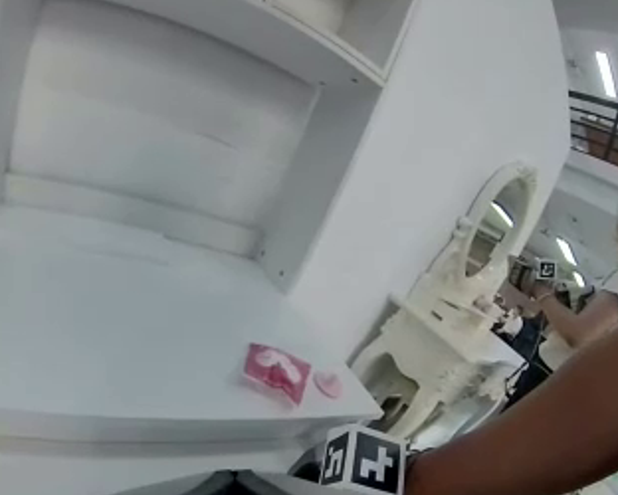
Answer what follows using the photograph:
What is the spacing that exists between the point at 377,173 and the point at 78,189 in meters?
0.874

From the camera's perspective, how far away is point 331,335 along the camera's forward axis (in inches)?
49.15

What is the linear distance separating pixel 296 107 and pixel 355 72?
0.778 feet

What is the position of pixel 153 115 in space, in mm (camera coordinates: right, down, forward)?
(-343, -329, 643)

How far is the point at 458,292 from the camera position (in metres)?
1.547

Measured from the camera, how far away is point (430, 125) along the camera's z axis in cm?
106.8

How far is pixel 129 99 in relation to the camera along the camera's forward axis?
0.603m

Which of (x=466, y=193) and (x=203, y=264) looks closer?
(x=203, y=264)

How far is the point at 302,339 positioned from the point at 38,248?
1.699 ft

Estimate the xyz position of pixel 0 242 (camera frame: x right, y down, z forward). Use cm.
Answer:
(-51.9, -4.4, 35.6)

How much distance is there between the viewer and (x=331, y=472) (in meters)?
0.242

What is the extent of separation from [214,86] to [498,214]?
1588 millimetres

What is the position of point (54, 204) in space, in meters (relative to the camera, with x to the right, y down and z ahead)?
(-0.583, -0.137, 0.560)

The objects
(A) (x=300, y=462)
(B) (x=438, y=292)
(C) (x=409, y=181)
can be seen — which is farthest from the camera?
(B) (x=438, y=292)

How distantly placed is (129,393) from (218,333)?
0.641 ft

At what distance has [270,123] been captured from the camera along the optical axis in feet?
2.615

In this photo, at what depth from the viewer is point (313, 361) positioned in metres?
0.491

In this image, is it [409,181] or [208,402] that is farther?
[409,181]

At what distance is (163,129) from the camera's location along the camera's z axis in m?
0.666

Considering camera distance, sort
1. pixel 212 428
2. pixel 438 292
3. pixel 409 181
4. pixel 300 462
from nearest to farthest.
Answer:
pixel 212 428 < pixel 300 462 < pixel 409 181 < pixel 438 292

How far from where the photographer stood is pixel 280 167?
0.853 meters

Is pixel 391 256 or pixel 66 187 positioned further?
pixel 391 256

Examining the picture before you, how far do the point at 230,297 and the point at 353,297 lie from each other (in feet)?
2.412
